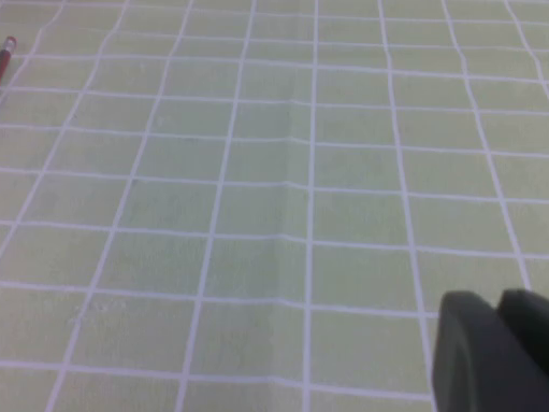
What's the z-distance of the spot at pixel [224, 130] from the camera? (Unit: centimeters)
37.4 centimeters.
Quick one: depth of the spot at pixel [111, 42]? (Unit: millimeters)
447 millimeters.
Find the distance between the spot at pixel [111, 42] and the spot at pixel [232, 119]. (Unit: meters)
0.126 meters.
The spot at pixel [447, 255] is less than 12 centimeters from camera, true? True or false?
False.
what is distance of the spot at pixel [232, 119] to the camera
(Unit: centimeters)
38.2 centimeters.
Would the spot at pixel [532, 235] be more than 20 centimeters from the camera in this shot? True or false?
True.
